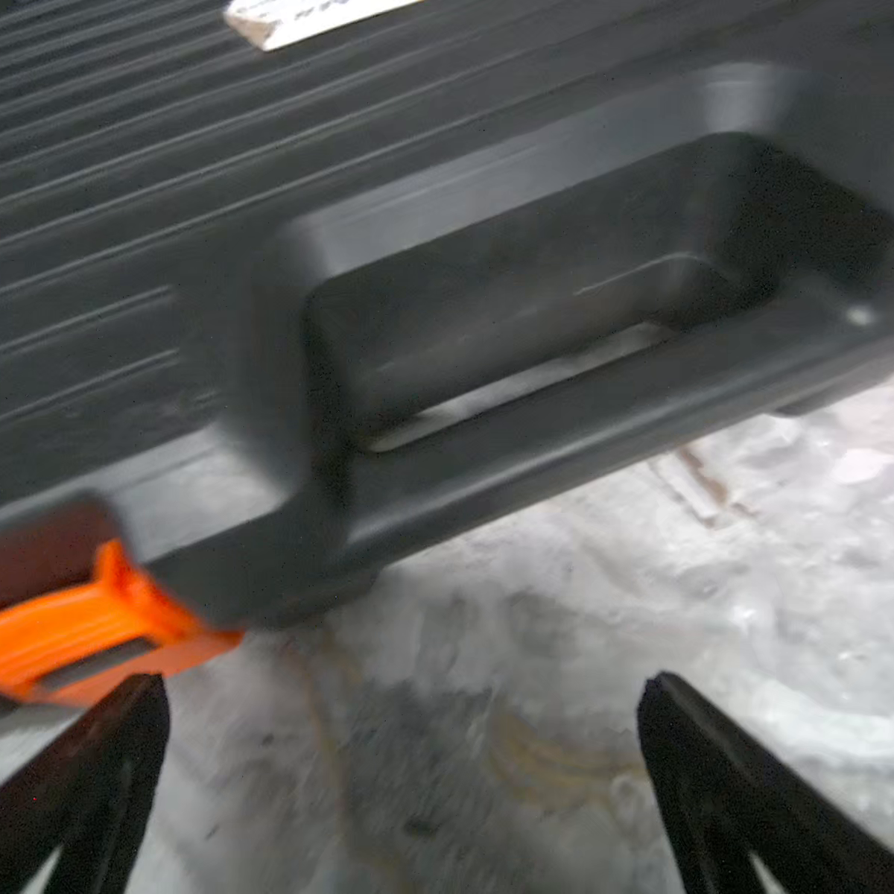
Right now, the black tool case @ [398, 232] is 8.9 centimetres from the gripper tips.
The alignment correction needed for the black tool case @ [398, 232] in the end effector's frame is 0.2 centimetres to the left and 7.4 centimetres up.
